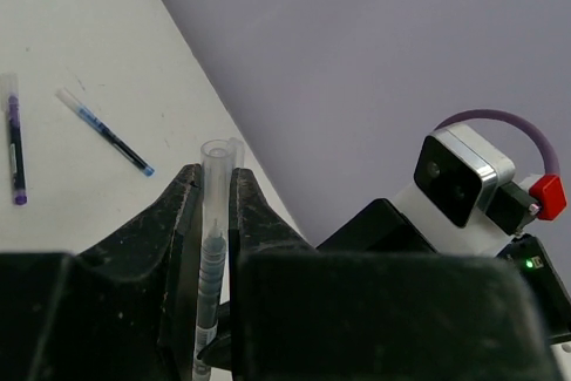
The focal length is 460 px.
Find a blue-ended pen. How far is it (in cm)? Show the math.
Position in the image: (62, 93)
Endpoints: (59, 90), (151, 174)
Apparent size = sqrt((151 - 59)^2 + (174 - 90)^2) = 125 px
Real size: about 14.1 cm
Depth = focal length * real size / apparent size = 460 * 14.1 / 125 = 51.9 cm
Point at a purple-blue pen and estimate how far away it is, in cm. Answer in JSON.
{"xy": [7, 80], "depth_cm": 46.4}
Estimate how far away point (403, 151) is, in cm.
71.1
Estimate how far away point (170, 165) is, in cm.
59.0
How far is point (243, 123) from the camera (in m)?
0.83
